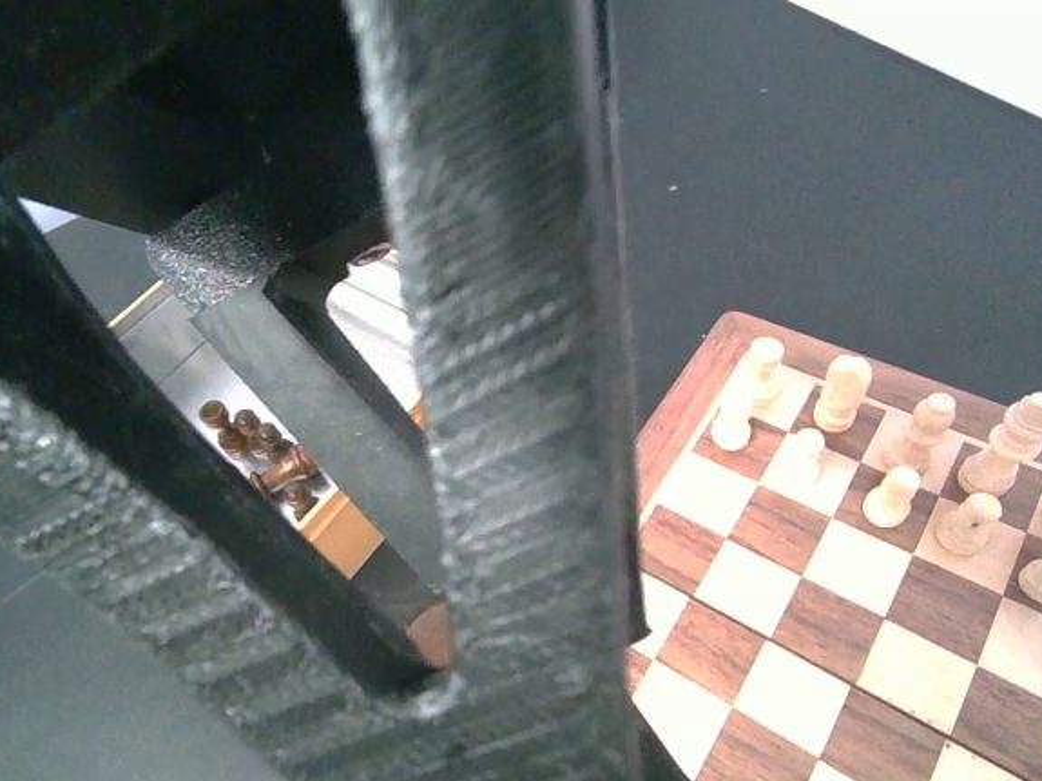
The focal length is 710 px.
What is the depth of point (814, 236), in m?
0.396
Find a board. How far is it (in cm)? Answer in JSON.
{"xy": [847, 680], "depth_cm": 24.7}
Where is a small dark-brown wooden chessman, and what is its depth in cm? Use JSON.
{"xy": [214, 415], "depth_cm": 36.6}
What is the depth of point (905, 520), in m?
0.274
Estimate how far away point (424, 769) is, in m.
0.044
